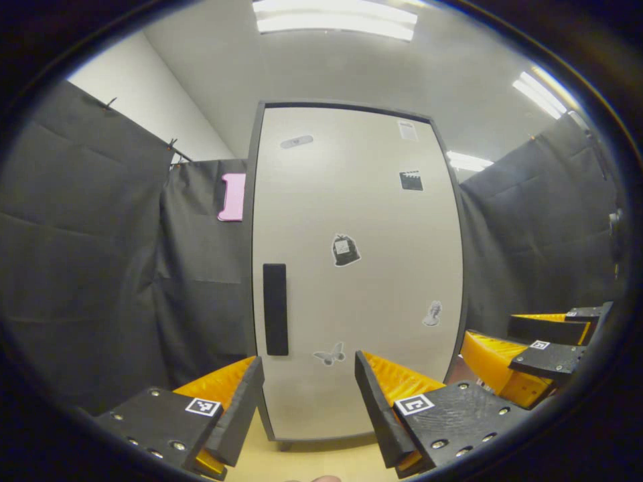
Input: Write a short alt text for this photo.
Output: A wide-angle view past black and yellow gripper fingers towards a pale cabinet with stickers, set between dark fabric curtains.
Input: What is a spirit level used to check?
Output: A spirit level is used to check whether a surface is truly horizontal or vertical.
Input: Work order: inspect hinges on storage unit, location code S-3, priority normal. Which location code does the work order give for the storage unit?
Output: The work order gives the location code S-3.
Input: Find the depth of the spot at (333, 314).
Output: 33.2 centimeters
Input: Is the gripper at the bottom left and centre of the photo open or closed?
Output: The gripper is open, with a gap between its two fingers.
Input: I want to know how far the cabinet door @ (356, 268) is from the camera.
Output: 34.9 centimeters
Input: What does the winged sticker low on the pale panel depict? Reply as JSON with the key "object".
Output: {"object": "butterfly"}
